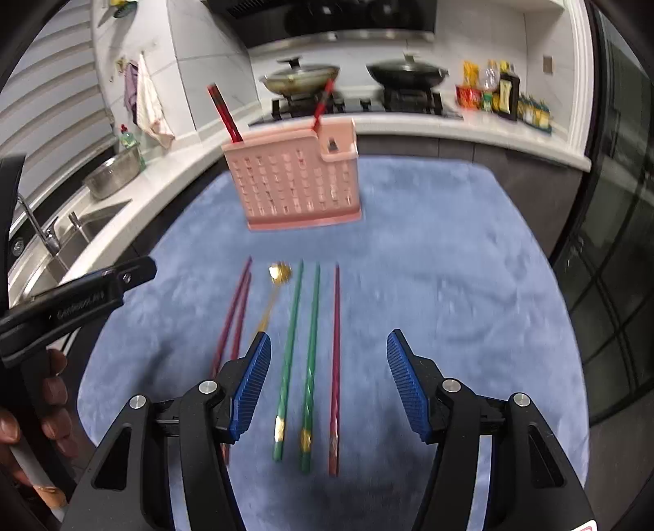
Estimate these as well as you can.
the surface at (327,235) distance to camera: 0.369 m.
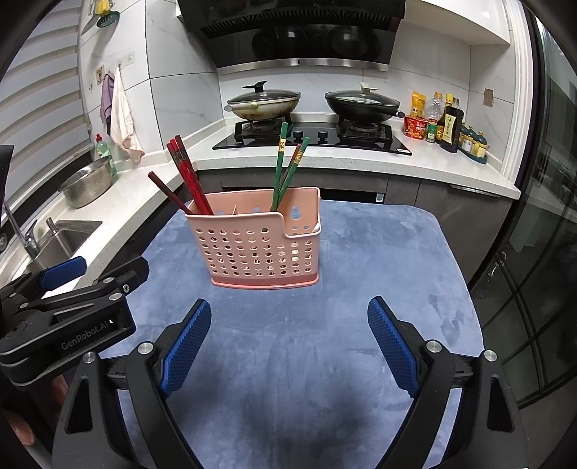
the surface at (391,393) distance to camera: 0.221 m.
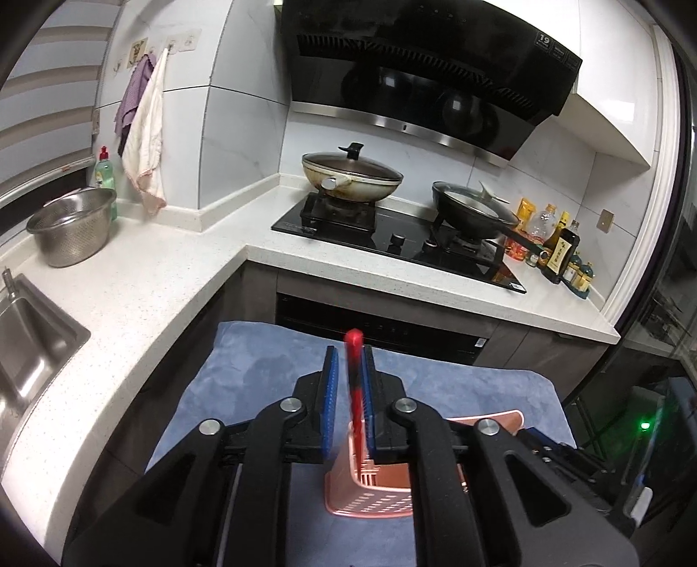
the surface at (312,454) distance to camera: 0.062 m.
